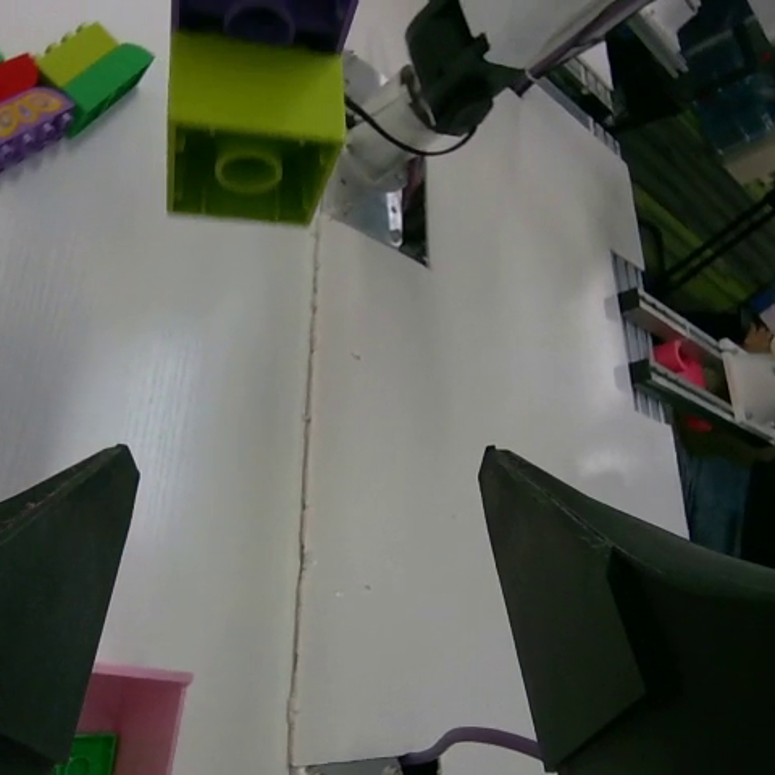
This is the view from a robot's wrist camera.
Which way, rightward or leftward in the camera's view, must the purple lego near <31, 120> be slid to knock into the green brick near <257, 112>? Answer: Rightward
A crop window is centered on the green brick near <257, 112>. To re-center it on the purple lego near <31, 120>, which way should it slide, left or right? Answer: Left
Suppose a lens blur is added that grows stronger with distance from the camera. Which of the purple lego near <31, 120> or the green brick near <257, 112> would be less blurred? Answer: The green brick
